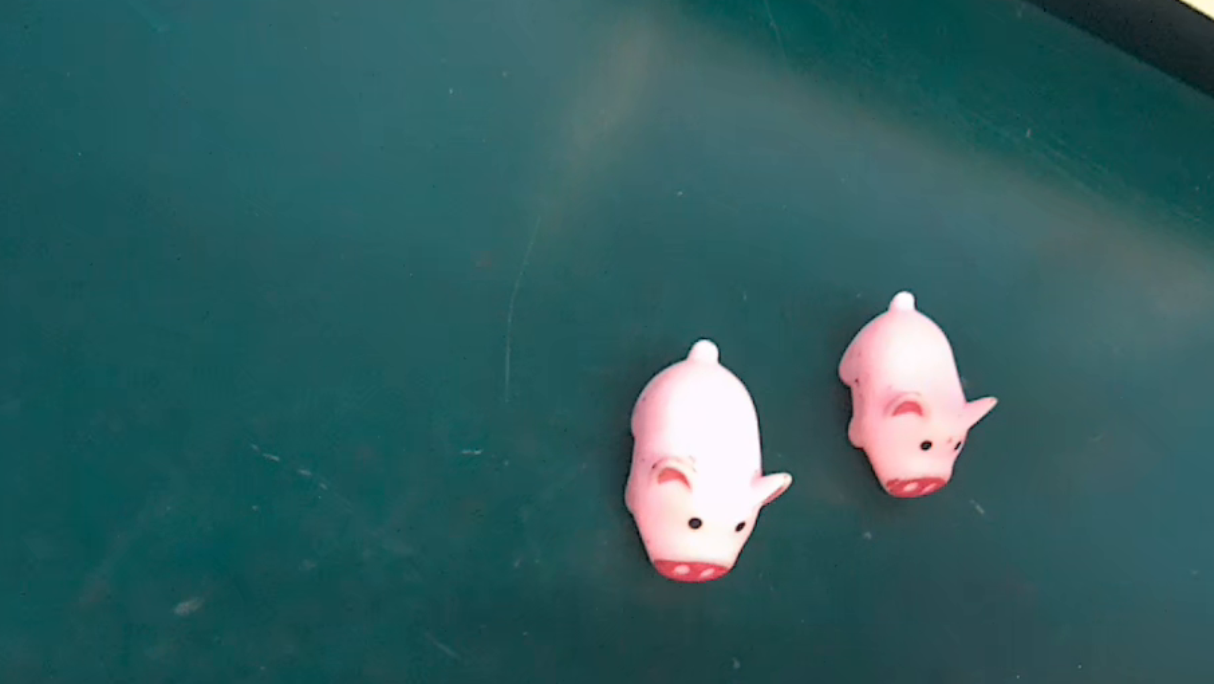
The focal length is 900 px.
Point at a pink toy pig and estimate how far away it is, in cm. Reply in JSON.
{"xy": [914, 419], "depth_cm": 23.6}
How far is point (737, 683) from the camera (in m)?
0.210
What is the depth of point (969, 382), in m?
0.284
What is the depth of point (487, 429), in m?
0.205
